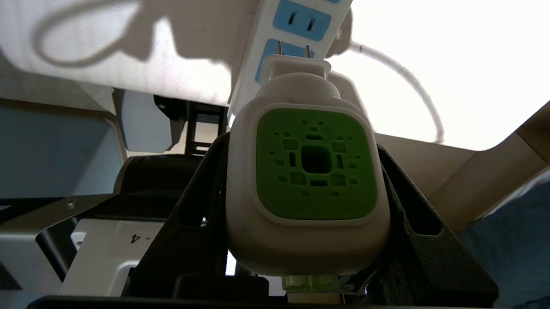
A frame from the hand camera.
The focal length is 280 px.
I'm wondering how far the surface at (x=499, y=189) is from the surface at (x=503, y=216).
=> 12.8cm
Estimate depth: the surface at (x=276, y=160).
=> 9.1cm
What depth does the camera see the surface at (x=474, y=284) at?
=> 7.1cm
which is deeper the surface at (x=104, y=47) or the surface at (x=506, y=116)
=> the surface at (x=506, y=116)
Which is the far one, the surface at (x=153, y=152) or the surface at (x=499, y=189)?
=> the surface at (x=499, y=189)
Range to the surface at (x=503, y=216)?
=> 112.7cm
